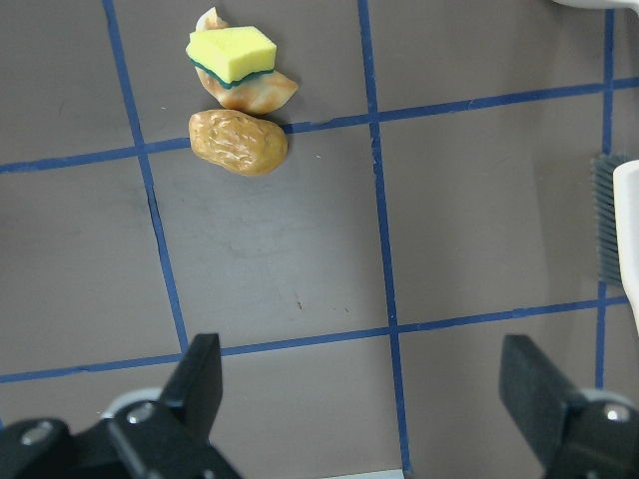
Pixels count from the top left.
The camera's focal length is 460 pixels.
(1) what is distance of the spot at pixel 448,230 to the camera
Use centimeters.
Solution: 49.6cm.
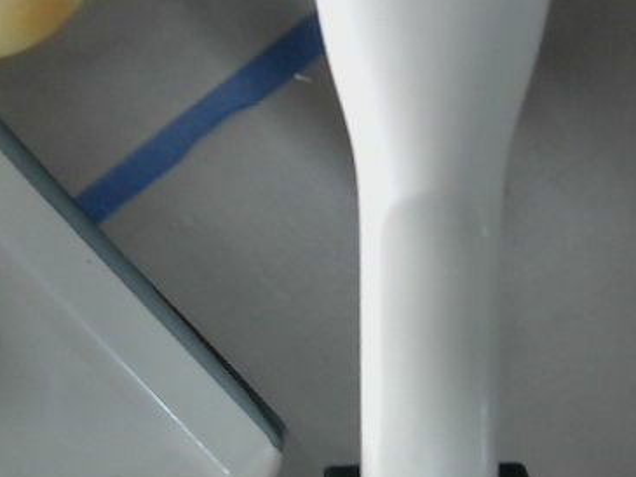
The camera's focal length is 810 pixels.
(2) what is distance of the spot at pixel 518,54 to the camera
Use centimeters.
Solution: 13.5cm.
